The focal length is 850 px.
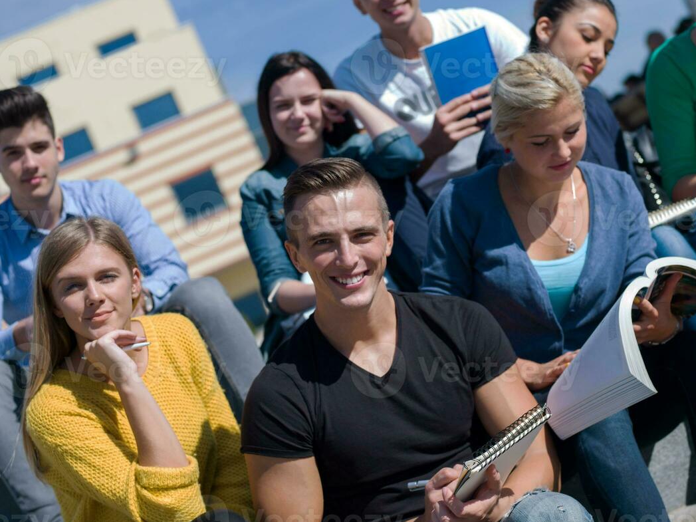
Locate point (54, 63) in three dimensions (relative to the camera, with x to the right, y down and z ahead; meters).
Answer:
(-8.70, -5.87, 25.48)

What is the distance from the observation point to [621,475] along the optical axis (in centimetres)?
258

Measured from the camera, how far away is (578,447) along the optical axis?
266 cm

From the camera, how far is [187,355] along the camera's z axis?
3035mm

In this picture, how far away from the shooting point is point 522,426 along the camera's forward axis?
7.11ft

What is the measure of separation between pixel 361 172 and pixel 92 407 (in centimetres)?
111

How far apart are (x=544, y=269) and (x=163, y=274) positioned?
172cm

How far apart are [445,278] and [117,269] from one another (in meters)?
1.15

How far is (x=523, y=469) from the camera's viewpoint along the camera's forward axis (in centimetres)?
251

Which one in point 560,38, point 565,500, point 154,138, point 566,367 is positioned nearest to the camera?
point 565,500

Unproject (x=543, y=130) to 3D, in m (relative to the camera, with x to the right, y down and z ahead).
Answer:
(0.68, -0.45, 2.96)

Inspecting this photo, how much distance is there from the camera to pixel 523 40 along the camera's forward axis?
4.31 meters

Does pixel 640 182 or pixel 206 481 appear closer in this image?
pixel 206 481

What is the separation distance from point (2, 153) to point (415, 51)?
6.75 ft

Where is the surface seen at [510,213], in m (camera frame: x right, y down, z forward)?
(0.60, -0.17, 3.14)

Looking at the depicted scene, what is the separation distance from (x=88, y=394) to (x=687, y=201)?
243cm

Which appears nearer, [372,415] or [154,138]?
[372,415]

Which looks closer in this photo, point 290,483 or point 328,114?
point 290,483

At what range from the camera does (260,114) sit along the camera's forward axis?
416 centimetres

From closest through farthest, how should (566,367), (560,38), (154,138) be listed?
(566,367) < (560,38) < (154,138)

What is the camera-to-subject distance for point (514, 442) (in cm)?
214

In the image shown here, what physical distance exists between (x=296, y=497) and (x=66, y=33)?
27.2 m

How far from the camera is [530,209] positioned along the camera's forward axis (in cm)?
316
